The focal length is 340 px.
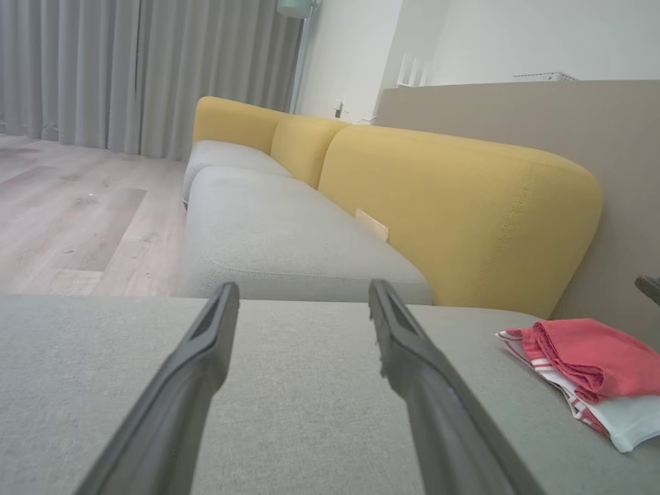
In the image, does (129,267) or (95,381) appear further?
(129,267)

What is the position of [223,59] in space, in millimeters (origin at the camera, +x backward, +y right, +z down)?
(-3230, -1032, -1829)

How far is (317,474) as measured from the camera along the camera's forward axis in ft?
0.763

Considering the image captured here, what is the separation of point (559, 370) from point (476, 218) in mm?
447

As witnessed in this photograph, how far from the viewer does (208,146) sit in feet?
7.210

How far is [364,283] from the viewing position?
73.2 centimetres

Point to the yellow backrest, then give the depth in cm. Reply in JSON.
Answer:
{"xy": [459, 192], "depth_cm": 85.1}

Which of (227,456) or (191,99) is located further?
(191,99)

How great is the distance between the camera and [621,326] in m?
0.775

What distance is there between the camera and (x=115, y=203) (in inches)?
69.30

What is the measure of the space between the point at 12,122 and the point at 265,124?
235.7cm

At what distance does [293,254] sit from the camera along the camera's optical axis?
2.342 feet

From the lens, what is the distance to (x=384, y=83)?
1889 mm

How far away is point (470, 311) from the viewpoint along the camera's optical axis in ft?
2.057

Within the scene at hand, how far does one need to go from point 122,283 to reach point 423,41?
1896 millimetres

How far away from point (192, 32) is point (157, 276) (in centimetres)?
290.6

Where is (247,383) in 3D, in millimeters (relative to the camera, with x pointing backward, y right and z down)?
(-295, -75, 124)

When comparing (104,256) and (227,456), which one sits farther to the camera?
(104,256)
